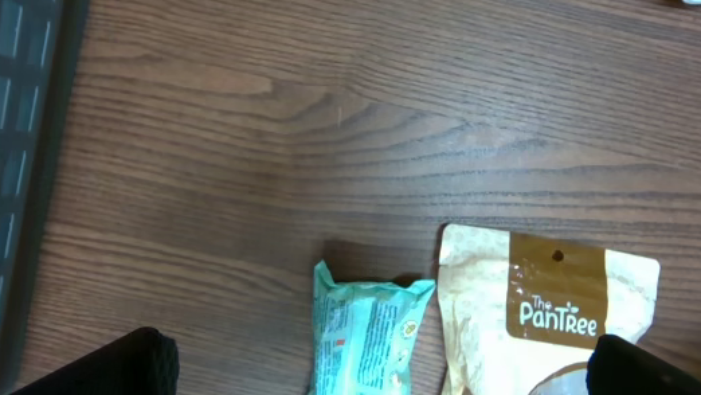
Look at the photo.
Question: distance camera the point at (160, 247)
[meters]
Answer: That's 0.302m.

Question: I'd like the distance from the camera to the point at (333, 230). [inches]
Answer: 11.6in, roughly.

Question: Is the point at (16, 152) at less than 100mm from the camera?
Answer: No

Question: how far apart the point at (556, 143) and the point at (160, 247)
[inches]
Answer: It's about 10.9in.

